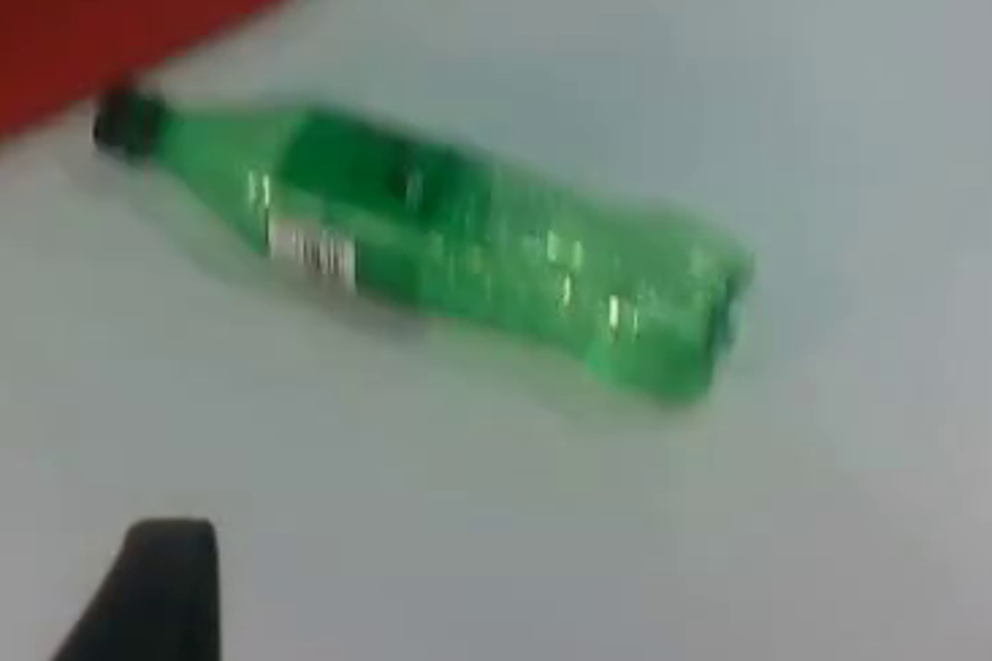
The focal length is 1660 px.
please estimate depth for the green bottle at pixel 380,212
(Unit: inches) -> 22 in.
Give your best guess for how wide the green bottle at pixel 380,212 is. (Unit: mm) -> 58 mm.
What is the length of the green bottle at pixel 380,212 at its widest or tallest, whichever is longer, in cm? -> 24 cm.
